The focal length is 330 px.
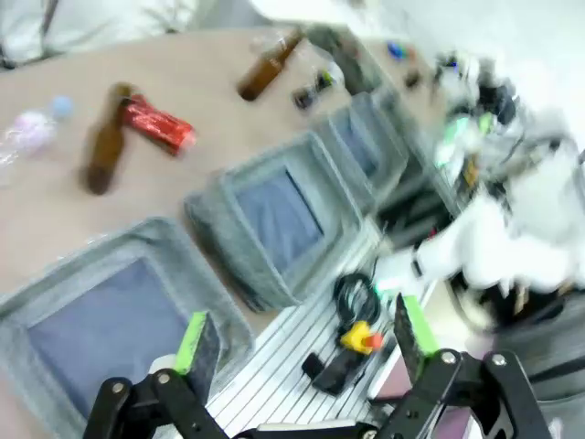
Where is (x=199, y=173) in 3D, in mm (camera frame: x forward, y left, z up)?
(547, 158, 87)

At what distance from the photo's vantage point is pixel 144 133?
501 mm

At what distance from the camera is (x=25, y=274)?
313 mm

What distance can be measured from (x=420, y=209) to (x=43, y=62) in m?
2.250

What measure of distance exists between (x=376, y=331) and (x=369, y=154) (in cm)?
51.2

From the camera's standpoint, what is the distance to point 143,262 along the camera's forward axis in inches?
16.74

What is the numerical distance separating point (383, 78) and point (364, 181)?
122.7 cm

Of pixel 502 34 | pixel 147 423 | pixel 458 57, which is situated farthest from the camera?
pixel 502 34

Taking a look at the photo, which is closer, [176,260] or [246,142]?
[176,260]

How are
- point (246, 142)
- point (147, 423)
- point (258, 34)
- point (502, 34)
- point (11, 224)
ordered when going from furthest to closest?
point (502, 34) > point (258, 34) > point (246, 142) > point (11, 224) > point (147, 423)

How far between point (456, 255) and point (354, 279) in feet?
0.941

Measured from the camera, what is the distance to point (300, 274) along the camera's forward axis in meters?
0.589

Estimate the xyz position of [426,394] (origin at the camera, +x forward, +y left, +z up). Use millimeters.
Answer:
(76, -36, -46)

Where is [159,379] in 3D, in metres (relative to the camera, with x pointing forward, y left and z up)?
(0.093, 0.043, -0.050)

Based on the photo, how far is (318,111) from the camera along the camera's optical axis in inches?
33.94

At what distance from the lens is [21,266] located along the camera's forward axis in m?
0.313

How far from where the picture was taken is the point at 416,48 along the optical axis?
8.516 feet

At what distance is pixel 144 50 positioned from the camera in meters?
0.556

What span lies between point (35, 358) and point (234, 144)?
50.0 centimetres

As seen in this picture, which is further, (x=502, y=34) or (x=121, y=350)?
(x=502, y=34)

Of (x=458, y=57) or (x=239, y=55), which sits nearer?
(x=239, y=55)

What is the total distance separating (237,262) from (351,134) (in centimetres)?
59.4

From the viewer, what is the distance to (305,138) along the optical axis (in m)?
0.613
